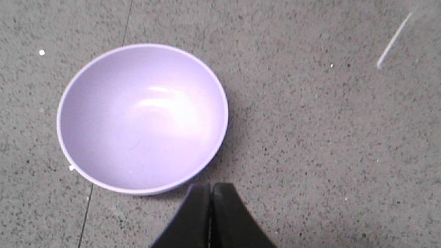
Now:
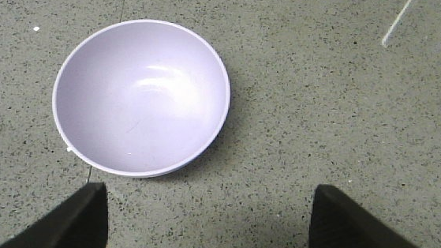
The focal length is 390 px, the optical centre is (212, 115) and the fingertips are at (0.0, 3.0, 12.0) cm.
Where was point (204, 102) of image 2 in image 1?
[203, 121]
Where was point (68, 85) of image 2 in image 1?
[71, 106]
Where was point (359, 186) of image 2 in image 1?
[355, 203]
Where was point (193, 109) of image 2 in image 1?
[193, 128]
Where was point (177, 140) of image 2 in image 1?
[177, 159]
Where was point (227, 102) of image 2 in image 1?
[226, 122]
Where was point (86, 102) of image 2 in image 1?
[89, 122]
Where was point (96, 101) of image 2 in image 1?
[98, 121]
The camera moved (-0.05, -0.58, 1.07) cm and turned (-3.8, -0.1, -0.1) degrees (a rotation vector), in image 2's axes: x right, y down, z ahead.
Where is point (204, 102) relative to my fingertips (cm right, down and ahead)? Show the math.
In image 1: (203, 121)
Lens distortion: small
With the camera's turn undone = (203, 121) rotated by (3.8, 0.1, 0.1) degrees = (204, 95)
Parallax in y = 95 - 102 = -7 px, too small to triangulate
Depth by eye ~ 32.8 cm
Right of the camera = (x - centre x) * depth / focal length = (204 - 212) * 32.8 / 390 = -0.7 cm
Down from the camera = (y - centre y) * depth / focal length = (102 - 115) * 32.8 / 390 = -1.1 cm
From the fingertips = (right, down, depth) - fingertips = (-0.7, -1.1, 32.8) - (0.0, 3.0, 12.0) = (-0.7, -4.1, 20.8) cm
Between the fingers? no
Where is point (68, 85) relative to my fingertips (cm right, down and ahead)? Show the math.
In image 1: (71, 106)
Lens distortion: small
With the camera's turn undone = (71, 106) rotated by (3.8, 0.1, 0.1) degrees = (71, 80)
Parallax in y = 80 - 85 = -5 px, too small to triangulate
Depth by eye ~ 31.1 cm
Right of the camera = (x - centre x) * depth / focal length = (68 - 212) * 31.1 / 390 = -11.5 cm
Down from the camera = (y - centre y) * depth / focal length = (85 - 115) * 31.1 / 390 = -2.4 cm
From the fingertips = (right, down, depth) - fingertips = (-11.5, -2.4, 31.1) - (0.0, 3.0, 12.0) = (-11.5, -5.4, 19.1) cm
Between the fingers? no
